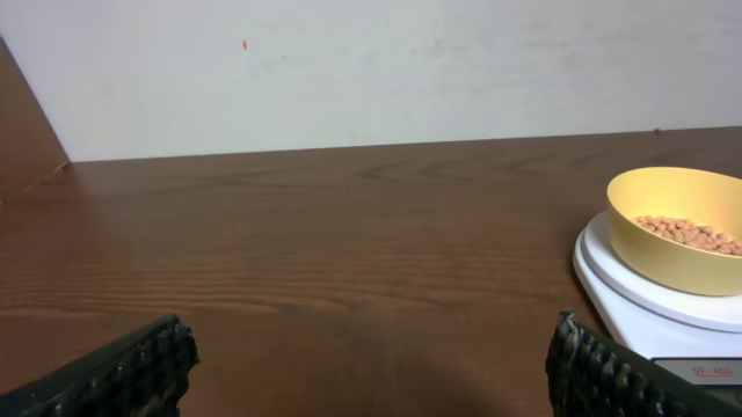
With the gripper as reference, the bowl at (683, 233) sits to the right.
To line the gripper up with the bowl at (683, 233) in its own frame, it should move 24.2 centimeters right and 7.3 centimeters down.
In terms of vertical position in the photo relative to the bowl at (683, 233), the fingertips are further down.
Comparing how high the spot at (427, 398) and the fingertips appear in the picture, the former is lower.
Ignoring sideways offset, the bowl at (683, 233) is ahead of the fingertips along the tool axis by 18.3 centimeters.
